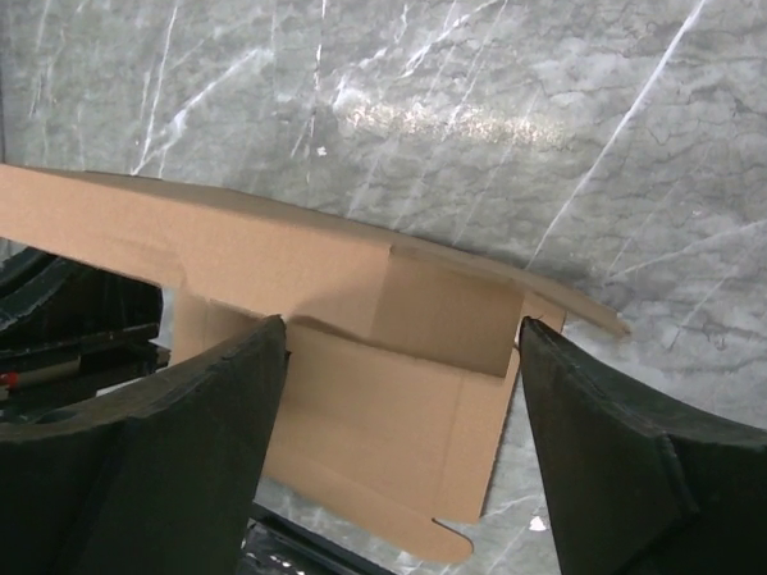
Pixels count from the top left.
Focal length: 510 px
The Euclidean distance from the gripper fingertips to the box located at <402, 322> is 0.3 in.
